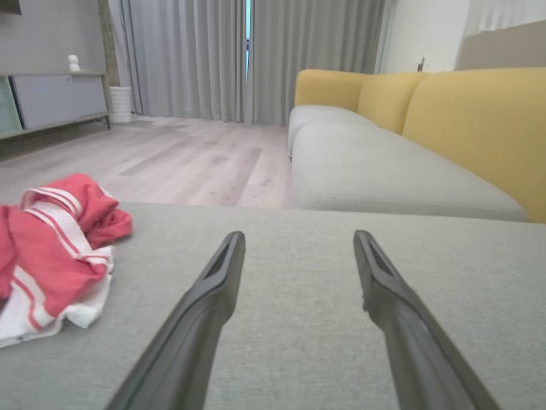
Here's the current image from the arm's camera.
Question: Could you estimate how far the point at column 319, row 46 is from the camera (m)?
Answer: 3.260 m

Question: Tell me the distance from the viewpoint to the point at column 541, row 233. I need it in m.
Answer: 0.401 m

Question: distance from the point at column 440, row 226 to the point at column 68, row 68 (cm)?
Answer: 326.6 cm

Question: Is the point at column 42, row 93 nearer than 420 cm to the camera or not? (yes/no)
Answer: yes

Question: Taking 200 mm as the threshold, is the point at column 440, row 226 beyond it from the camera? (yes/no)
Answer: yes

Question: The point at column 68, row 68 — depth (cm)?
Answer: 260.5 cm

